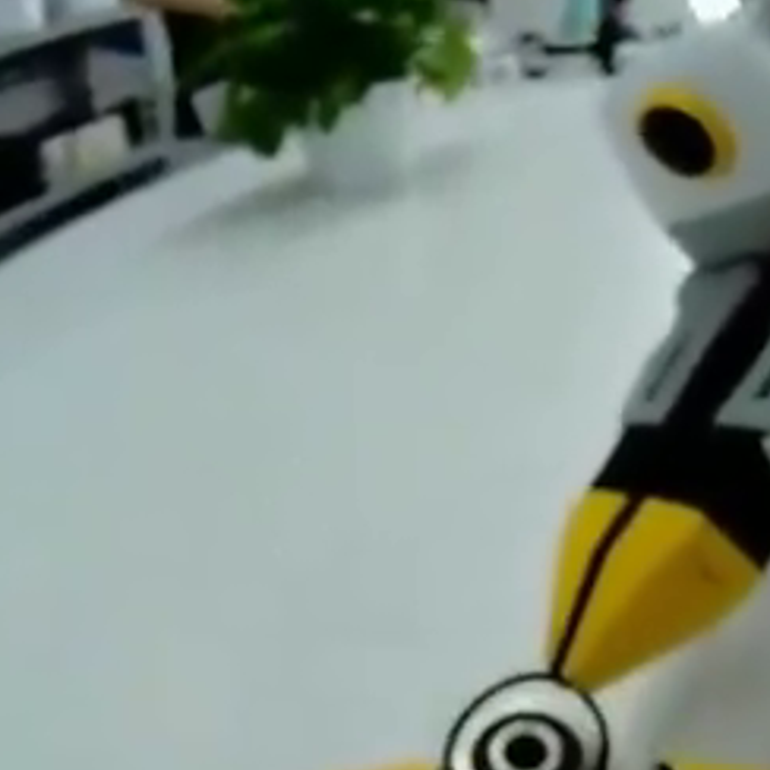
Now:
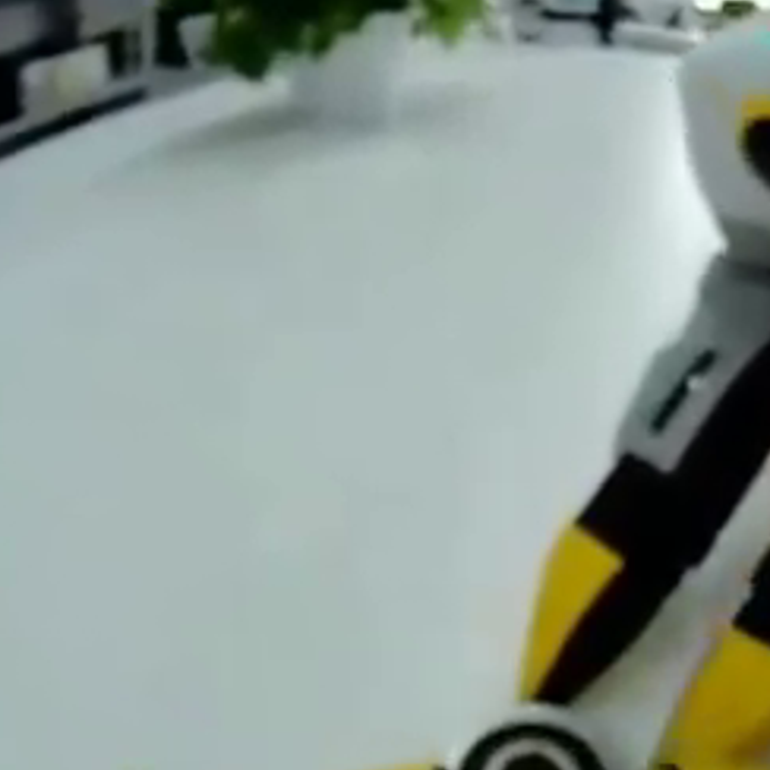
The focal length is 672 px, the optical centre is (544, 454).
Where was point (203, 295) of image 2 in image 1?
[244, 370]
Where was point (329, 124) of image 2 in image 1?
[344, 192]
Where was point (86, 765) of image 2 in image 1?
[179, 761]
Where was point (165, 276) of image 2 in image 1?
[208, 354]
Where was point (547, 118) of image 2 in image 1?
[548, 164]
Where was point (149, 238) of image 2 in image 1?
[189, 317]
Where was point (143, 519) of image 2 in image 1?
[213, 567]
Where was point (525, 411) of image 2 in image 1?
[525, 454]
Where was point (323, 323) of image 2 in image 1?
[351, 389]
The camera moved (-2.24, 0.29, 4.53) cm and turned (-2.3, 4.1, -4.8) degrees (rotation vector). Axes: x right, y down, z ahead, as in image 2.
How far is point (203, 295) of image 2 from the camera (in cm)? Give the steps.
Match in image 1: (244, 370)
Lens distortion: too large to triangulate
Depth by eye ≈ 32.8 cm
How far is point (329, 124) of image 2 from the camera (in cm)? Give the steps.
Match in image 1: (344, 192)
Lens distortion: too large to triangulate
Depth by eye ≈ 66.3 cm
